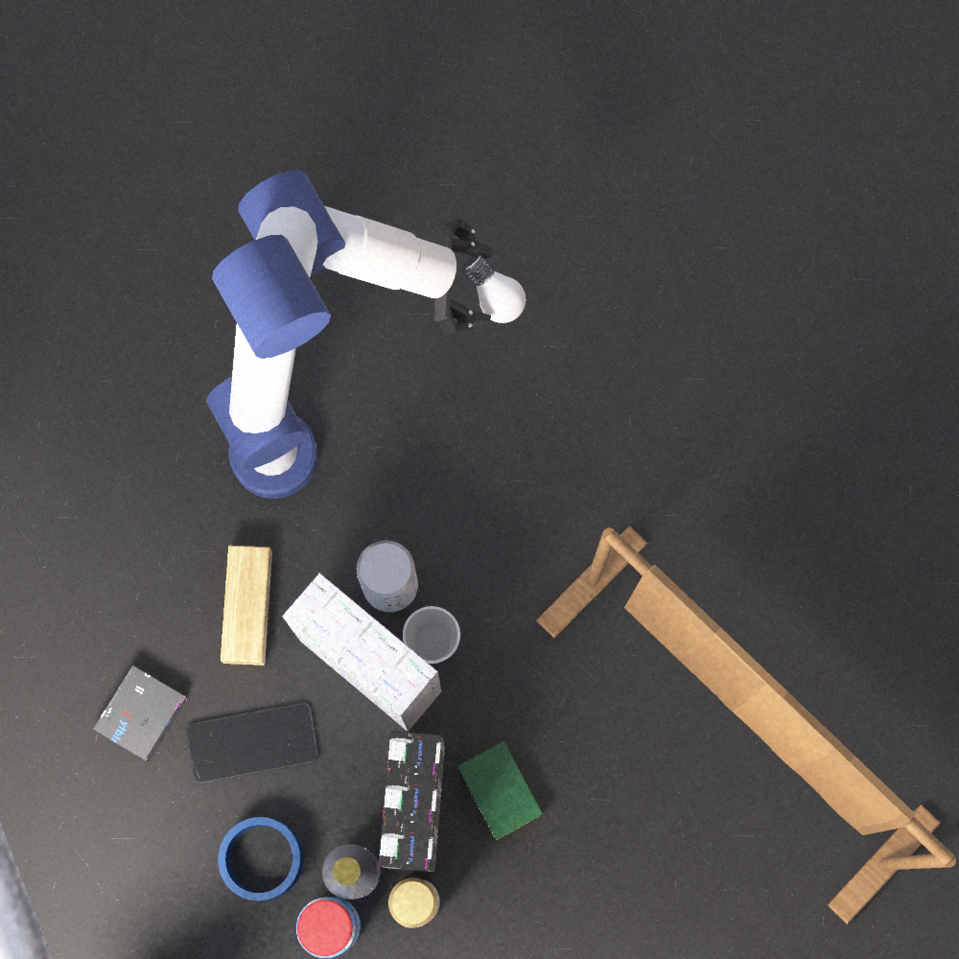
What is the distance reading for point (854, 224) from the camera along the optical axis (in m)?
2.354

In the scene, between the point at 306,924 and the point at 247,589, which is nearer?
the point at 306,924

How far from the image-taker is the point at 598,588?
224.5cm

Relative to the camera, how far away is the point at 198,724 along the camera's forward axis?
2215mm

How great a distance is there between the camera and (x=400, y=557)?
2142 millimetres

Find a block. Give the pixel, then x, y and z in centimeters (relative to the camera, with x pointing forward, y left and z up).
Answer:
(246, 605), at (221.9, 27.2, -14.8)

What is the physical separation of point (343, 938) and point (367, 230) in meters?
0.764

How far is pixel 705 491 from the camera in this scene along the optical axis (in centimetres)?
228.2

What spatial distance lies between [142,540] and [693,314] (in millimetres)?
725

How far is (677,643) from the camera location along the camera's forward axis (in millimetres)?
2051

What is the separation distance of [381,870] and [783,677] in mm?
523

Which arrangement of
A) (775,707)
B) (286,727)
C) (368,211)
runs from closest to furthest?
(775,707) → (286,727) → (368,211)

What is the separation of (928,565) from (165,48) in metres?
1.148

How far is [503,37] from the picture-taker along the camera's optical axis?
240.7 centimetres

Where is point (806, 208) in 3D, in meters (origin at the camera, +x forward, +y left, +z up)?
(2.358, -0.408, 0.337)

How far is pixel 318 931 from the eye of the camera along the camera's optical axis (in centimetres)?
206.1

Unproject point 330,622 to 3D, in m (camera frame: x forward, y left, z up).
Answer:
(2.034, 0.160, -0.154)

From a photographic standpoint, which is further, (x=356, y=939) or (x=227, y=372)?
(x=227, y=372)

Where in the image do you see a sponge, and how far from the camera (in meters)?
[500,790], 2.181 meters
